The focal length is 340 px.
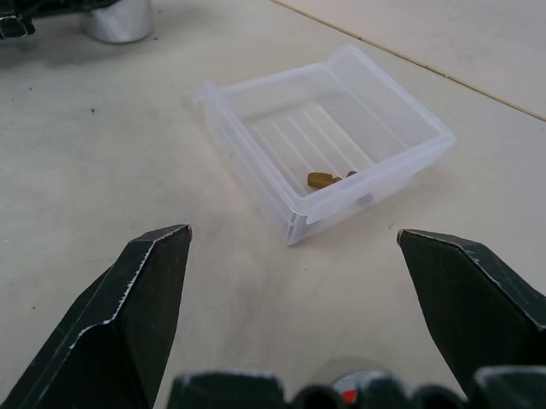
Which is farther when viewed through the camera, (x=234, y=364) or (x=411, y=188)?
(x=411, y=188)

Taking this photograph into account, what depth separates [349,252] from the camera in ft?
0.52

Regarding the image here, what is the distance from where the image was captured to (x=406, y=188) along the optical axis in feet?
0.62

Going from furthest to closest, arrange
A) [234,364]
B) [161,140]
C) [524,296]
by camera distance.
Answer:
[161,140], [234,364], [524,296]

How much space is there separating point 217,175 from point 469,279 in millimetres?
129

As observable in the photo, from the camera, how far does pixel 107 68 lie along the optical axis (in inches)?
8.35

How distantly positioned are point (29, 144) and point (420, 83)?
0.26 meters

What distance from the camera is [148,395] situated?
2.65 inches

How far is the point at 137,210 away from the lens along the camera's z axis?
158mm

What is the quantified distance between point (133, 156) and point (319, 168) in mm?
101

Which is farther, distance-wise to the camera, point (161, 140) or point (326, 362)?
point (161, 140)

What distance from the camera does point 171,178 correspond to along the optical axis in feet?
0.56

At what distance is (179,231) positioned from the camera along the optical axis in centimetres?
9.3

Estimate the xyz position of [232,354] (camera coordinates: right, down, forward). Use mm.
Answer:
(-14, 57, 128)

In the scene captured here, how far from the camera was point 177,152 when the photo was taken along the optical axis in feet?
0.59

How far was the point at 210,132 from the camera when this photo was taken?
0.628ft

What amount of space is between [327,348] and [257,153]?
0.09 metres

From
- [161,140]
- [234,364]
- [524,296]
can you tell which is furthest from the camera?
[161,140]

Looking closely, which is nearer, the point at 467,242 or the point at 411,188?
the point at 467,242

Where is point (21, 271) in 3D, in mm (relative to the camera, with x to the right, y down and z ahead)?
(-99, 27, 134)

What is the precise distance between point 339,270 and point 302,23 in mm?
222

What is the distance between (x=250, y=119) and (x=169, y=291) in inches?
5.57

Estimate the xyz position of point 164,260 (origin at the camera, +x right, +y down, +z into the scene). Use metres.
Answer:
(-0.025, 0.013, 0.079)
